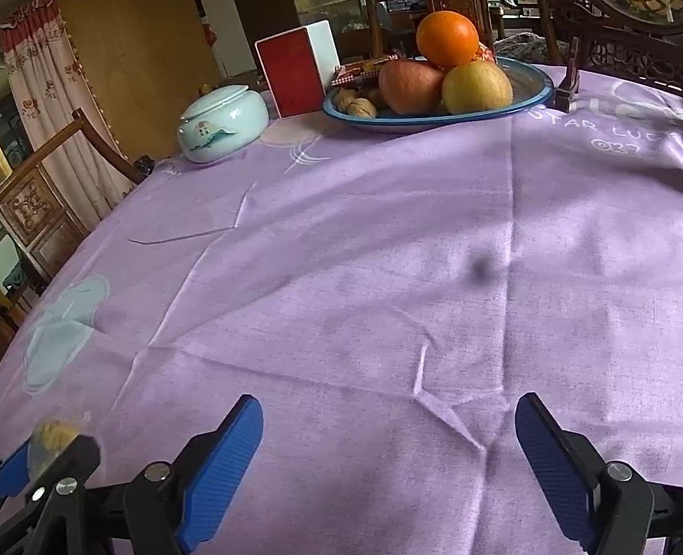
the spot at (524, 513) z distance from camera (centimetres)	10.2
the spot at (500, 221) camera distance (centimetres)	22.2
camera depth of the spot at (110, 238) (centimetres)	40.6
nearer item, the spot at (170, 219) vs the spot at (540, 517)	spot at (540, 517)
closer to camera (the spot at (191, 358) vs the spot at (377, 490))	spot at (377, 490)
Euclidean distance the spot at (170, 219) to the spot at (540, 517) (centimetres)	41.9
